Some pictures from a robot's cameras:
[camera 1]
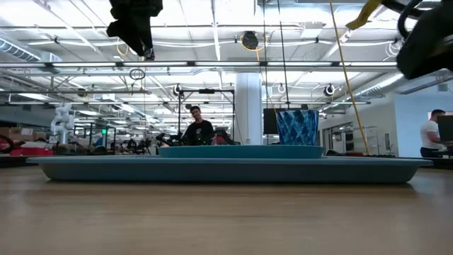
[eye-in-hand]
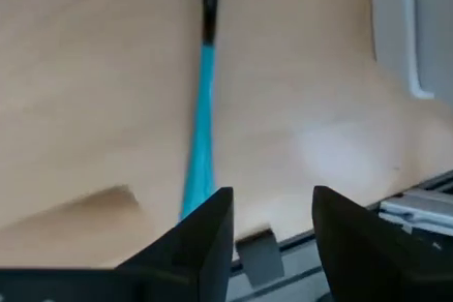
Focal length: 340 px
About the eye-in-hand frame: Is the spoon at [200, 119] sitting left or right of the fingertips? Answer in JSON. {"value": "left"}
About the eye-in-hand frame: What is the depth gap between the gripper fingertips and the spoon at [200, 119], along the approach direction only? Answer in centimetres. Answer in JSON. {"value_cm": 4.5}
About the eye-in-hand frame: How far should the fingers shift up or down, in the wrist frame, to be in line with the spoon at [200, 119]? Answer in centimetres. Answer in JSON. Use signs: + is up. {"up_cm": 1.4}
